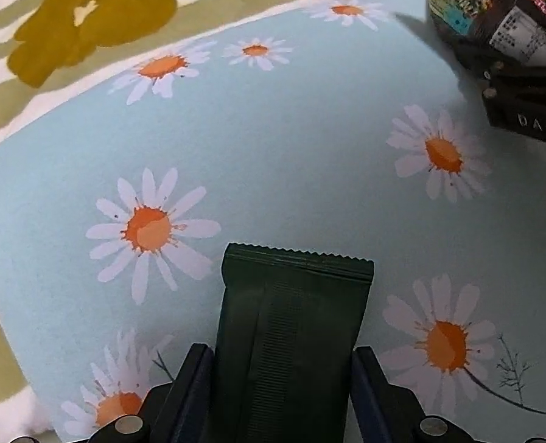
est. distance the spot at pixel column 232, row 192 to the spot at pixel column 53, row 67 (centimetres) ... 41.1
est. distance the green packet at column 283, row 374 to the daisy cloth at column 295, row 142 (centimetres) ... 10.4
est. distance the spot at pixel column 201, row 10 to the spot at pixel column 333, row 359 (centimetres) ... 51.6
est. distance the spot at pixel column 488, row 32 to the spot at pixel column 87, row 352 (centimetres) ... 25.6
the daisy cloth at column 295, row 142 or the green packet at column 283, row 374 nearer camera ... green packet
